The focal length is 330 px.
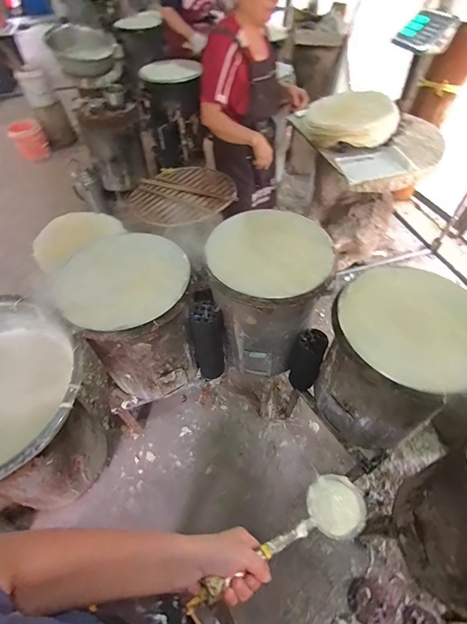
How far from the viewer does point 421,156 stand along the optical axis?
159.7 centimetres

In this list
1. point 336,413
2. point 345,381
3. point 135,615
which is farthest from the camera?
point 336,413

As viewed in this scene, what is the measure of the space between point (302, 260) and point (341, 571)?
44.32 inches

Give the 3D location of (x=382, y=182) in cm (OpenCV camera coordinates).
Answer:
(65.4, -56.8, 146.1)

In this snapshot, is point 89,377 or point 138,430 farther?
point 89,377

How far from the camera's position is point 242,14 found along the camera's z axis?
1.207 meters

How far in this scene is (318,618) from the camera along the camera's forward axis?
3.744ft

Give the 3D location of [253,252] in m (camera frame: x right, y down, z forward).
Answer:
(0.065, -0.190, 1.067)

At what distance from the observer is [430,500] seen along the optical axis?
2.744 feet

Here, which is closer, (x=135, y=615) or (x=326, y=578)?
(x=135, y=615)

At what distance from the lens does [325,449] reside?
1.422 metres

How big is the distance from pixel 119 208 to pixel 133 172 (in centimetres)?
36.9

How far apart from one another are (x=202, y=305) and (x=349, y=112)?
5.098 ft

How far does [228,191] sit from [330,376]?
773mm

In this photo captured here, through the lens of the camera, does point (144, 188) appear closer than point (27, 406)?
No

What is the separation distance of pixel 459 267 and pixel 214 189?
1.801 meters

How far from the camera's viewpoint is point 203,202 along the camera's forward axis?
1.245 metres

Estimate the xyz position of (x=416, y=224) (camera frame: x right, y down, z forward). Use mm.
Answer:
(1309, -623, 2376)

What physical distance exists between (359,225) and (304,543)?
4.952 feet

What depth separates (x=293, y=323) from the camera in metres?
1.058

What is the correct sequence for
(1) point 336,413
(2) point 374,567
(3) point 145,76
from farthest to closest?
(3) point 145,76 > (2) point 374,567 > (1) point 336,413

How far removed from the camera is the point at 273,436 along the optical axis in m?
1.494

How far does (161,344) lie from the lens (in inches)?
40.48
